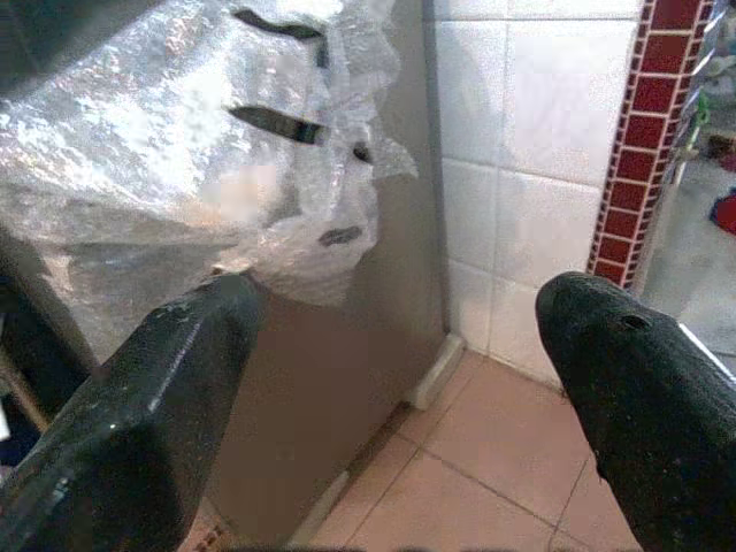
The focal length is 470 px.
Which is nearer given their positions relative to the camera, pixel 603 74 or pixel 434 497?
pixel 603 74

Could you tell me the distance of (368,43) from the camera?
0.47m

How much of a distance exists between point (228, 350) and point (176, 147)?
0.934 ft

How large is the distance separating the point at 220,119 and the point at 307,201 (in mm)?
100

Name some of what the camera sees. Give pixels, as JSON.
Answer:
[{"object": "bubble-wrapped fridge", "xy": [380, 265]}, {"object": "steel fridge", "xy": [380, 300]}]

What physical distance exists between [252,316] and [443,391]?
0.99m

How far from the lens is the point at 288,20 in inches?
13.23

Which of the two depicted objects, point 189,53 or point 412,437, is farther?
point 412,437

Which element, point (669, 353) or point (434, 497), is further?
point (434, 497)

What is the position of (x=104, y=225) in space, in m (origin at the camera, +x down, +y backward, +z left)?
(-0.036, -0.337, 0.193)

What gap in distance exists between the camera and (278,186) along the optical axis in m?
0.37

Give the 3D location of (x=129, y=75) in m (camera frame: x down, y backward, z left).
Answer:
(-0.140, -0.326, 0.169)

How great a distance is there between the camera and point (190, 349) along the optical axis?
0.07 meters

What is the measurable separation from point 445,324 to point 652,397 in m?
1.03

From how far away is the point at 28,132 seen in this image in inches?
12.00

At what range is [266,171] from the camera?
356mm

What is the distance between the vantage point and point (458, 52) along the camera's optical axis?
0.73 metres

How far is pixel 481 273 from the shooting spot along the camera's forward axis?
94.3 cm
